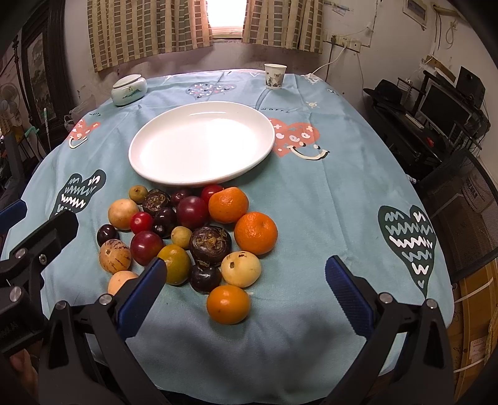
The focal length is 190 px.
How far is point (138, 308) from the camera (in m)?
0.07
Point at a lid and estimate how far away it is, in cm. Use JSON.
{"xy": [125, 80], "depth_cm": 44.8}
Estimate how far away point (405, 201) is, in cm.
25.3
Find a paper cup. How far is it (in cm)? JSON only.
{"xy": [275, 72], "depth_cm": 49.2}
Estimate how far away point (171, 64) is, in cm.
95.7
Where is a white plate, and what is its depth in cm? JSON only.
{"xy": [198, 144], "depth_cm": 32.8}
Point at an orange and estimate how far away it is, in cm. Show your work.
Position in the image: (255, 232)
Endpoints: (235, 226), (276, 239)
Apparent span = √((276 - 235)² + (239 - 226)²) = 43 px
Physical span ≈ 4.4 cm
Depth = focal length · physical span / apparent span = 190 · 4.4 / 43 = 19.4 cm
